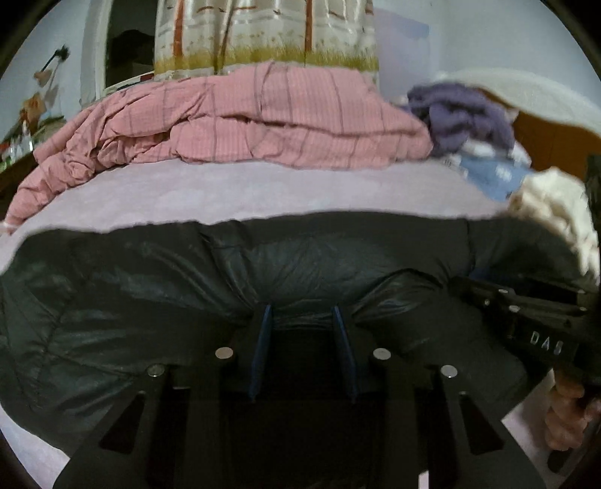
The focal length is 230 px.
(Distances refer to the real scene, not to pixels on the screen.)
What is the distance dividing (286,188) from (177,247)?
29.0 centimetres

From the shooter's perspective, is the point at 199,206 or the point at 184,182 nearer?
the point at 199,206

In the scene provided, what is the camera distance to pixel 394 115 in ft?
1.587

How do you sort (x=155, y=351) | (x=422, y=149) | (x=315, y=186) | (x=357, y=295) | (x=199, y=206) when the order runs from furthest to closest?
(x=422, y=149)
(x=315, y=186)
(x=199, y=206)
(x=357, y=295)
(x=155, y=351)

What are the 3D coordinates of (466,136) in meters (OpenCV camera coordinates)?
(0.524, -0.358, 0.515)

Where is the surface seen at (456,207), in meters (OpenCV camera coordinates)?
(0.308, -0.085, 0.370)

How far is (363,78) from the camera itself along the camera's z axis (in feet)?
1.595

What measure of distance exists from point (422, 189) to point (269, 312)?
0.450m

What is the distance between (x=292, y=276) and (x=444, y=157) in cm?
77.4

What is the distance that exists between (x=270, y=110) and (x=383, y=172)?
11.65 inches

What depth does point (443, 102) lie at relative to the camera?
51.7 centimetres

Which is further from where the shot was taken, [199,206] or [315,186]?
[315,186]

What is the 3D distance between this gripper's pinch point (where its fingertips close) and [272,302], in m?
0.022

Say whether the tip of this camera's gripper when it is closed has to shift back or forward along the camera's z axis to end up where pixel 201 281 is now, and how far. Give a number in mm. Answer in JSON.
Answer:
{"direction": "back", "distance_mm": 20}

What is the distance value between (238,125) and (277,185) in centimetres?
22.3

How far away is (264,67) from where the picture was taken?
0.434 m

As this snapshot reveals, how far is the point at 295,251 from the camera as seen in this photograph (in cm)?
12.9

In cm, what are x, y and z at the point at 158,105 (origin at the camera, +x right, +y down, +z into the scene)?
(-37.9, -39.1, 44.4)

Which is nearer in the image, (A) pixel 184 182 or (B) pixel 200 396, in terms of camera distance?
(B) pixel 200 396

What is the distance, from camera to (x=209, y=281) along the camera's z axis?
0.111 m

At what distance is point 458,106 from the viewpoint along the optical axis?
1.565ft

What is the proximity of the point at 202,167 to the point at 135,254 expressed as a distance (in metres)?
0.407

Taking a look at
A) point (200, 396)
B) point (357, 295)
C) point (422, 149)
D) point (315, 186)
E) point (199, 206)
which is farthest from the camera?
point (422, 149)

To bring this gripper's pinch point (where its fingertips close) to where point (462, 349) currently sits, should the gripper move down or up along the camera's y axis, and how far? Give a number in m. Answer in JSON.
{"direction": "down", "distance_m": 0.023}

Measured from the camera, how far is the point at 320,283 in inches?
4.83

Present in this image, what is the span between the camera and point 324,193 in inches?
14.74

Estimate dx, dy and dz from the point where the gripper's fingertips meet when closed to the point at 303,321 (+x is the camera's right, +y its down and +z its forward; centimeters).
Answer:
(0.2, 0.1, -1.5)
